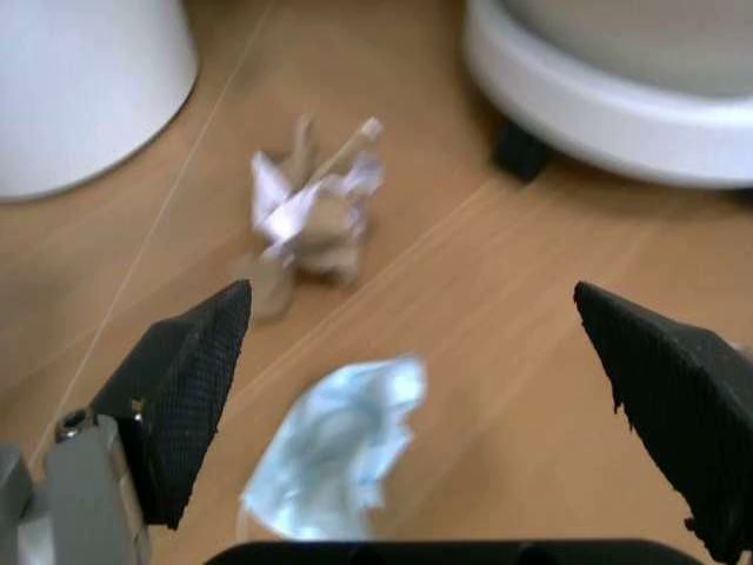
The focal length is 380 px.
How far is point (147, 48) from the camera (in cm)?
50.6
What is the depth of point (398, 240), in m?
0.42
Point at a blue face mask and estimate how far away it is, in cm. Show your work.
Pixel: (335, 452)
Edge pixels: (284, 419), (393, 466)
Size in the image = √((393 − 284)² + (466 − 419)²) = 119 px
True size ≈ 9.7 cm
Distance = focal length × true size / size in the image = 380 × 9.7 / 119 = 31.0 cm
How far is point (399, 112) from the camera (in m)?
0.54
